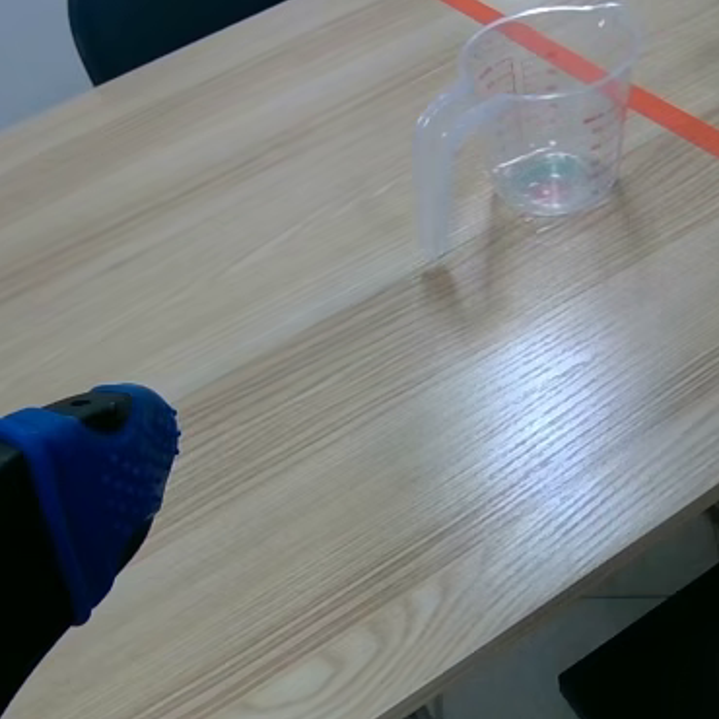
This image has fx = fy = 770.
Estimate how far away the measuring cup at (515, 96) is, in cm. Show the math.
Real size ~ 11.0 cm
Opposite edges: (491, 24), (555, 214)
Apparent size = sqrt((555 - 491)**2 + (214 - 24)**2) = 200 px
Depth = focal length * real size / apparent size = 770 * 11.0 / 200 = 42.4 cm
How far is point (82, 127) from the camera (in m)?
0.609
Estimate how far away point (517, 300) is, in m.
0.404
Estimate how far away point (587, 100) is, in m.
0.375
